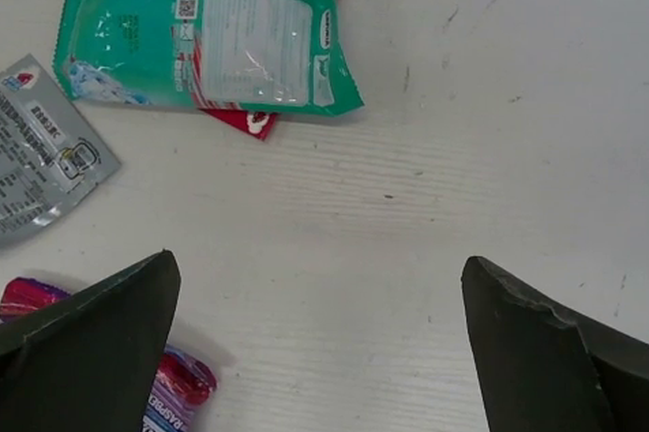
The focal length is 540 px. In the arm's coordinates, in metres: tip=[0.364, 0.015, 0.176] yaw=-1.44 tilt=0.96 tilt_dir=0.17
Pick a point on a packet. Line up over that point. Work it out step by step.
Packet: at (21, 157)
Where the gripper would land: (342, 258)
Gap right in the image ~ -0.190 m
Gap up in the image ~ 0.056 m
Image right, in the arm's axes = (cos(yaw), sin(yaw)) = (cos(-1.44), sin(-1.44)) = (0.130, -0.991)
Image up, in the arm's axes = (-sin(yaw), cos(yaw)) = (0.991, 0.130)
Move = gap right * image right + gap up * image up = -0.190 * (0.130, -0.991) + 0.056 * (0.991, 0.130) = (0.031, 0.196) m
Target = tip + move = (0.364, 0.015) + (0.031, 0.196) = (0.395, 0.211) m
Distance to move = sqrt(0.031**2 + 0.196**2) = 0.198 m
Already lined up (within 0.02 m)? 0.198 >= 0.02, so no
